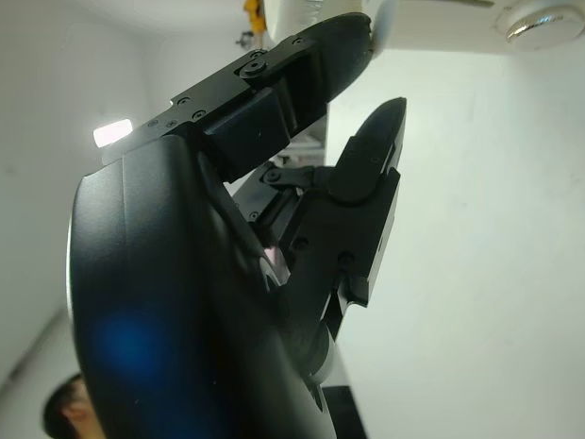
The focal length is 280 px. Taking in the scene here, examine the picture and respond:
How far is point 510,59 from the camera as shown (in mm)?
183

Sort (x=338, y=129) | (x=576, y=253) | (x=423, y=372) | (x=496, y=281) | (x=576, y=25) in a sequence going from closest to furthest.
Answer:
1. (x=576, y=25)
2. (x=576, y=253)
3. (x=496, y=281)
4. (x=423, y=372)
5. (x=338, y=129)

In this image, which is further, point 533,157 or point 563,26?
point 533,157

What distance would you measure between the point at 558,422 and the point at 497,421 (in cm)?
6.4

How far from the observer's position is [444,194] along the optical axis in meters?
0.265

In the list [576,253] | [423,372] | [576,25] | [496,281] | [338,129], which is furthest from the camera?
[338,129]

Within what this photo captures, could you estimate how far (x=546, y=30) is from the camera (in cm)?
11.6

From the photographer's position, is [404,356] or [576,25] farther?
[404,356]

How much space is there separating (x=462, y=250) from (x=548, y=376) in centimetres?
10.2

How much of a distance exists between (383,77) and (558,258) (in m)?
0.282

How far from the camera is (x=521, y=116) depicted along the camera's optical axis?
0.593 feet

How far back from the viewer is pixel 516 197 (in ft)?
0.629

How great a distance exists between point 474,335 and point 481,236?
9.0cm

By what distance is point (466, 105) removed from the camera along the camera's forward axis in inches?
8.91

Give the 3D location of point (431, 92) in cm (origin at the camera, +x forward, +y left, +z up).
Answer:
(26.8, -13.3, 12.1)

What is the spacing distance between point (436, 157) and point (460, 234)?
0.077m

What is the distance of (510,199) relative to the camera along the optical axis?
19.6 centimetres

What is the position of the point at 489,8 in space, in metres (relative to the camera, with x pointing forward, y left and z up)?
(0.117, -0.085, 0.091)

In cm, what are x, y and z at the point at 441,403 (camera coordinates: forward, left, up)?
(30.7, -15.8, -19.6)

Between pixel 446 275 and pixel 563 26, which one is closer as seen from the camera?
pixel 563 26

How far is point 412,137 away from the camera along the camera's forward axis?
0.305 metres

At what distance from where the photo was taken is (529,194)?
182mm

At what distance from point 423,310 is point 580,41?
0.270 metres
